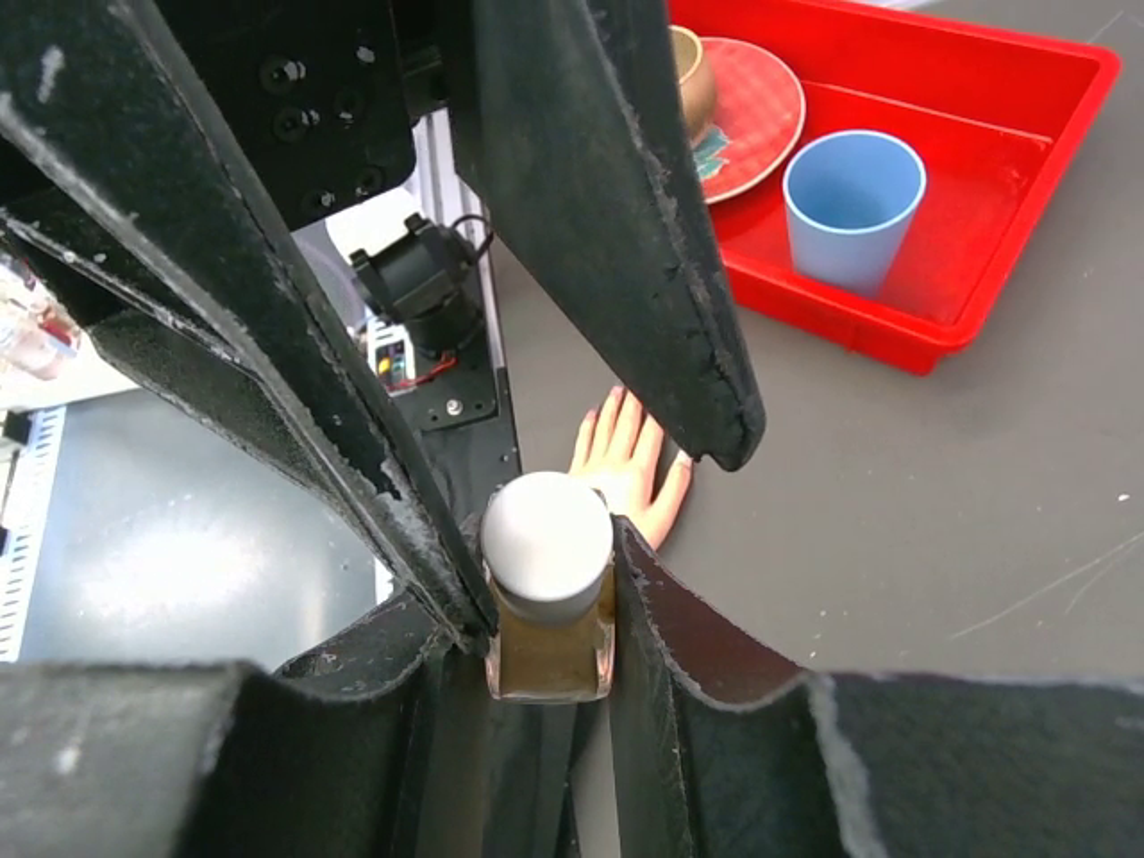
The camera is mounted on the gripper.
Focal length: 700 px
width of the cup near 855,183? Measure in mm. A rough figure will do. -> 87
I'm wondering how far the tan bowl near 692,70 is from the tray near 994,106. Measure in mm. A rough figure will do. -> 260
